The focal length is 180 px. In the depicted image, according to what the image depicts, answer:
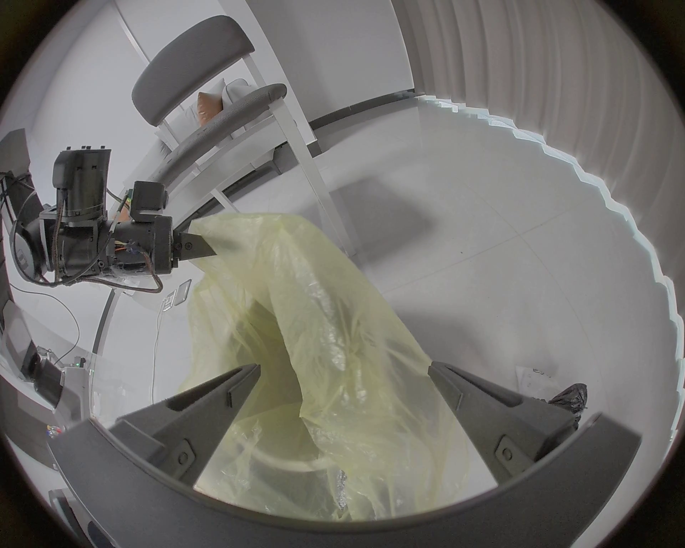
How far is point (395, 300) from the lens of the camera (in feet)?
1.407

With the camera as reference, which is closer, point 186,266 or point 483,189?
point 483,189

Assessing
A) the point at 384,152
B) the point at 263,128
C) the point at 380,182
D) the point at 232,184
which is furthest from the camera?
the point at 232,184

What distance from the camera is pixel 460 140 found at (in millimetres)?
703

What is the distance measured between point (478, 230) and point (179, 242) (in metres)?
0.628

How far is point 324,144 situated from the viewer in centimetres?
115.0

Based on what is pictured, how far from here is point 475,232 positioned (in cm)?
44.3

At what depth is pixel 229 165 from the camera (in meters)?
0.262

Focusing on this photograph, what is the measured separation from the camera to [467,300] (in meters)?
0.368

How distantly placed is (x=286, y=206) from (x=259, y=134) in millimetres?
605

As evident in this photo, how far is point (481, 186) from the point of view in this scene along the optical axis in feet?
1.696

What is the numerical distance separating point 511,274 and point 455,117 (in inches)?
47.60

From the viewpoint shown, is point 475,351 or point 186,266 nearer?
point 475,351

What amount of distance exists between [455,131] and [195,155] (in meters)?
1.199

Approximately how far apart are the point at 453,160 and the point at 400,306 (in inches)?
26.86

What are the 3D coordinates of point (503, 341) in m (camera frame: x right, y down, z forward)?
(0.336, 0.139, 0.297)

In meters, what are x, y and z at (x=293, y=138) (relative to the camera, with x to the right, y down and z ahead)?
(-0.083, -0.232, 0.268)

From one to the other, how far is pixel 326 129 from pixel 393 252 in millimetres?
1536

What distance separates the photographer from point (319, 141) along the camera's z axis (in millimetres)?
1229

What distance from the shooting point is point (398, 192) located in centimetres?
62.2

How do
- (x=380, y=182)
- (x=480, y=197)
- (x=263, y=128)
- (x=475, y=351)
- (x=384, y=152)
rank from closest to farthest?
(x=263, y=128) → (x=475, y=351) → (x=480, y=197) → (x=380, y=182) → (x=384, y=152)

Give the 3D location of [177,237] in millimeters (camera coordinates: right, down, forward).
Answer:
(-159, -36, 141)

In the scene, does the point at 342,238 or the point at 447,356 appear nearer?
the point at 447,356
